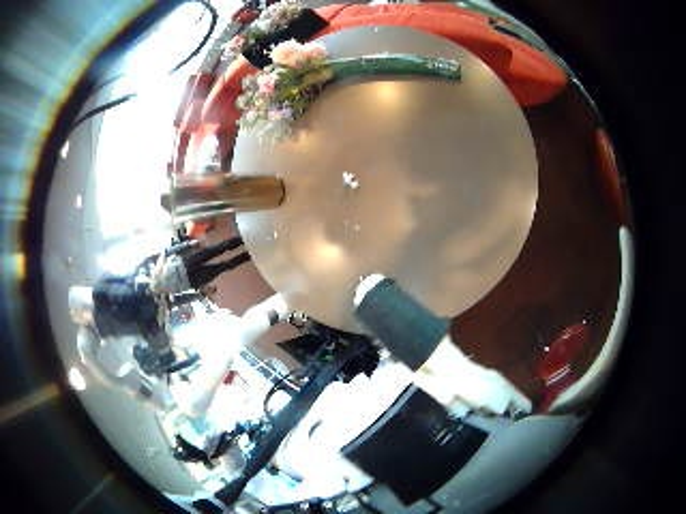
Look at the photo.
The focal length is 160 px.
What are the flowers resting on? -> The flowers are resting at the edge of the round table.
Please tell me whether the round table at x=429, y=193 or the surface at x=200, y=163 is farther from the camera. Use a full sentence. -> Comparing the surface at x=200, y=163 and the round table at x=429, y=193, the more distant object is the surface at x=200, y=163.
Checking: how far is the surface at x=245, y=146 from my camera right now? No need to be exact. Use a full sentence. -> The surface at x=245, y=146 has a depth from the camera of 48 centimetres.
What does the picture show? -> A fisheye view shows a round, shiny beige table with flowers at its edge, red furniture behind it, and white and black equipment in the foreground.
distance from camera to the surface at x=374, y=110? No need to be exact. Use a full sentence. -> The depth of the surface at x=374, y=110 is 26 centimetres.
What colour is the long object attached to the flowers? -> It is dark green.
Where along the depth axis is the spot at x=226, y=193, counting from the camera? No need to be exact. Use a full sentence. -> The distance between the lens and the spot at x=226, y=193 is 30 centimetres.
